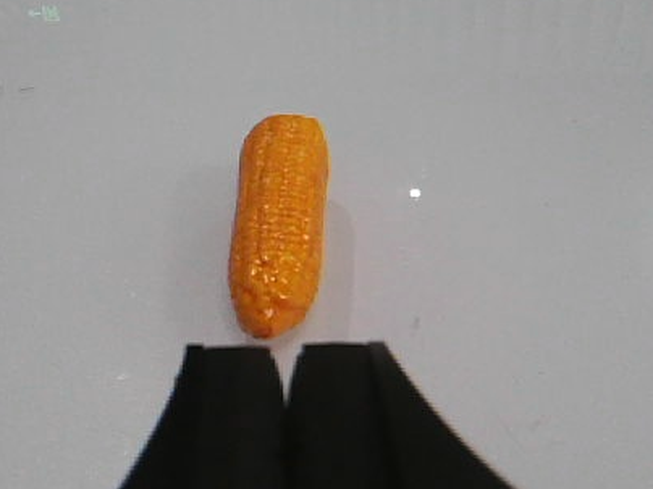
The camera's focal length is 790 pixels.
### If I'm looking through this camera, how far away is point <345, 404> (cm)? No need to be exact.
Its depth is about 10 centimetres.

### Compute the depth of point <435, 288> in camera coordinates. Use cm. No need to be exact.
Its depth is about 36 centimetres.

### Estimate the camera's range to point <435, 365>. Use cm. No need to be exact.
Depth: 32 centimetres.

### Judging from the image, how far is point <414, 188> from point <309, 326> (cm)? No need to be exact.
The distance is about 11 centimetres.

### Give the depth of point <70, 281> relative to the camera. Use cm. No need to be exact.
37 centimetres, roughly.

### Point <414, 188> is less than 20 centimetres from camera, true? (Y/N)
N

